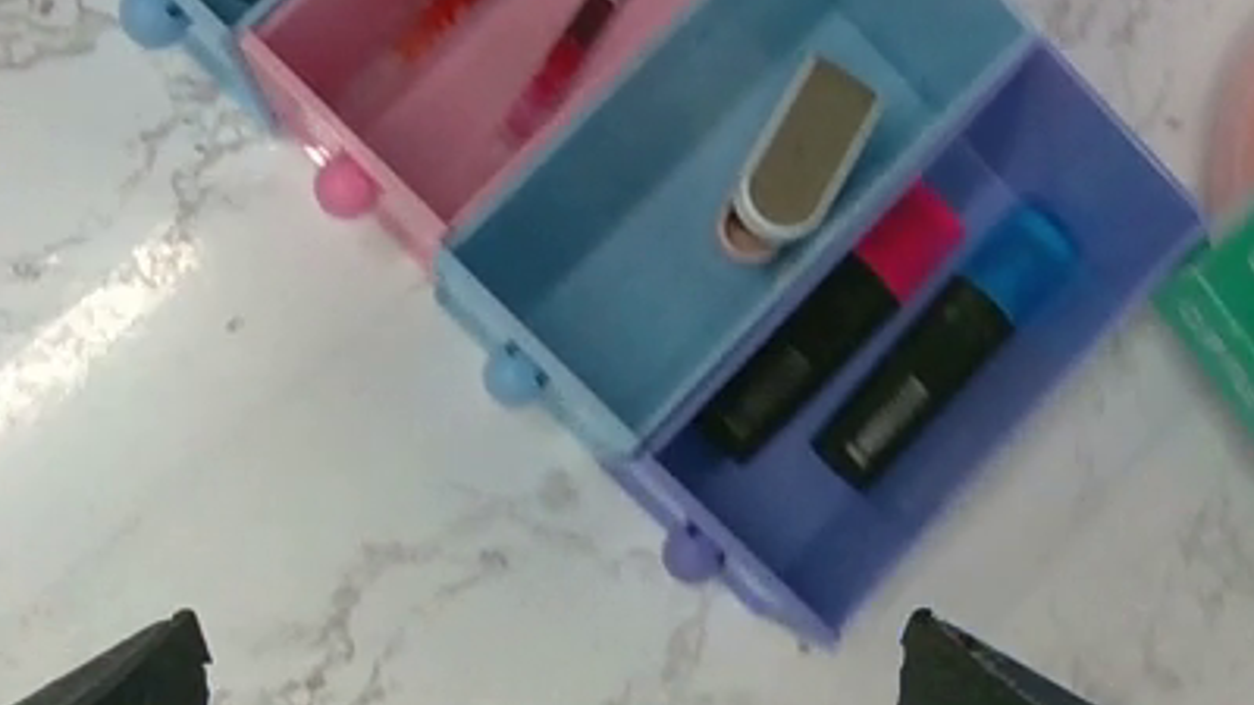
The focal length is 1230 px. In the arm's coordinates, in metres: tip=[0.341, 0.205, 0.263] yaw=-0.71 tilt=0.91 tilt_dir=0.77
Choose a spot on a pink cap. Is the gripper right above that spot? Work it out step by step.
Pink cap: pixel (916, 239)
Spot straight below the gripper: (473, 574)
Error right in the image ≈ 0.141 m
Error up in the image ≈ 0.105 m
Image right, in the arm's axes = (cos(yaw), sin(yaw)) = (cos(-0.71), sin(-0.71)) = (0.758, -0.652)
Image up, in the arm's axes = (-sin(yaw), cos(yaw)) = (0.652, 0.758)
Move = error right × image right + error up × image up = 0.141 × (0.758, -0.652) + 0.105 × (0.652, 0.758) = (0.175, -0.012) m
New position = tip + move = (0.341, 0.205) + (0.175, -0.012) = (0.516, 0.193) m
Distance to move = √(0.175² + (-0.012)²) = 0.175 m
Lined up (within 0.02 m)? 0.175 ≥ 0.02, so no
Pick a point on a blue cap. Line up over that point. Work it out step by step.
Blue cap: pixel (1026, 255)
Spot straight below the gripper: (473, 574)
Error right in the image ≈ 0.179 m
Error up in the image ≈ 0.101 m
Image right, in the arm's axes = (cos(yaw), sin(yaw)) = (cos(-0.71), sin(-0.71)) = (0.758, -0.652)
Image up, in the arm's axes = (-sin(yaw), cos(yaw)) = (0.652, 0.758)
Move = error right × image right + error up × image up = 0.179 × (0.758, -0.652) + 0.101 × (0.652, 0.758) = (0.202, -0.040) m
New position = tip + move = (0.341, 0.205) + (0.202, -0.040) = (0.543, 0.165) m
Distance to move = √(0.202² + (-0.040)²) = 0.206 m
Lined up before moving (within 0.02 m)? 0.206 ≥ 0.02, so no
